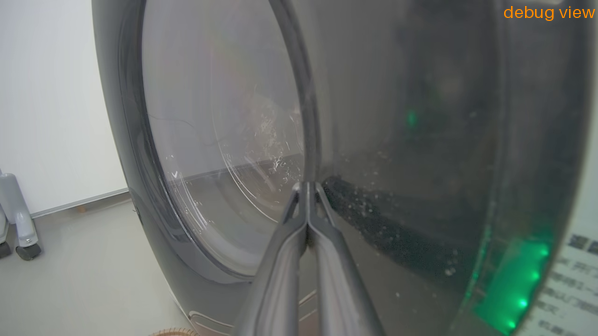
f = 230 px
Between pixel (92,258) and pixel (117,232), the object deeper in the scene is pixel (117,232).
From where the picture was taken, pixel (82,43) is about 69.0 centimeters away.
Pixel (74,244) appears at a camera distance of 70.4 centimeters.
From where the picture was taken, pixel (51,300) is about 51.6 centimeters away.
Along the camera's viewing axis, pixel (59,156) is 72.3 centimeters out.
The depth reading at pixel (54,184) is 72.9 centimeters.
